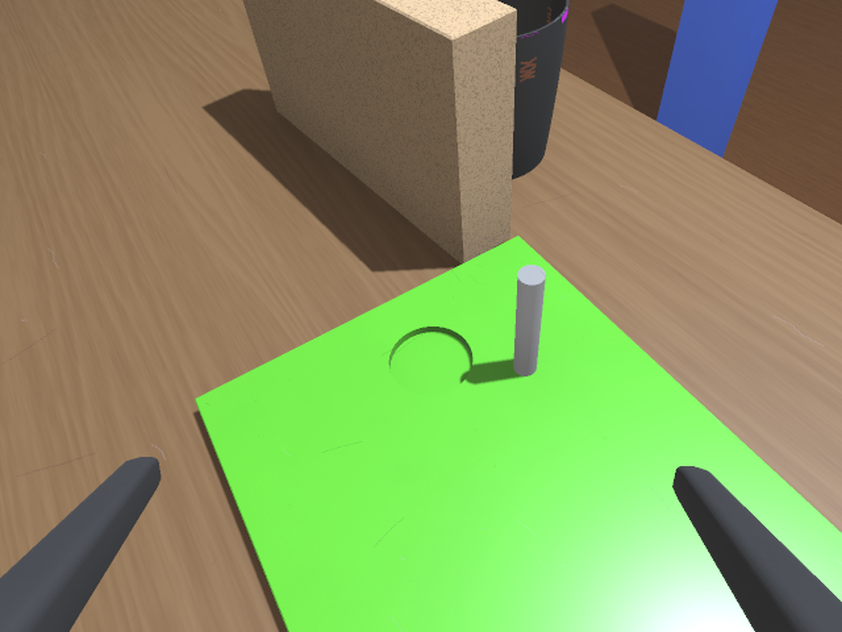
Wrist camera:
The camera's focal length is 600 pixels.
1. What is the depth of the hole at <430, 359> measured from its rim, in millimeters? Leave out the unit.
4
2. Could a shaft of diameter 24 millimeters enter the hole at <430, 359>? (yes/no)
yes
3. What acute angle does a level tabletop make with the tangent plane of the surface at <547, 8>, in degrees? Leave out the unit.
88
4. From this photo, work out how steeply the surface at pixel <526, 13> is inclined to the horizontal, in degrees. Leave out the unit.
88
